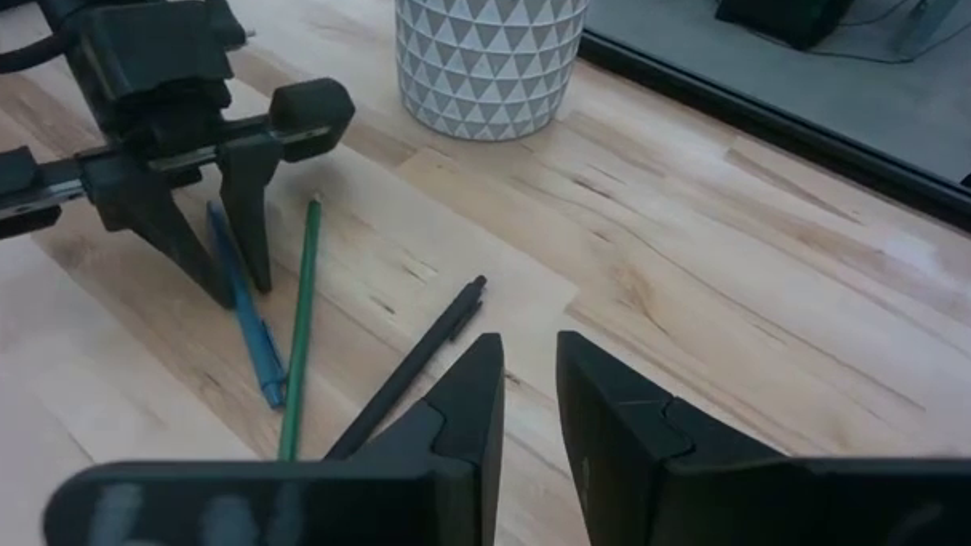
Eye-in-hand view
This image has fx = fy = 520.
Operator: Suppose a calibration error shifted a marker from the black pen at column 466, row 305 to the blue pen at column 256, row 330. In which direction is the shift, left or right?
Robot: left
Operator: Tapping the black pen at column 466, row 305 on its left side as the camera sees it: will that move the black pen at column 466, row 305 away from the blue pen at column 256, row 330?
Robot: yes
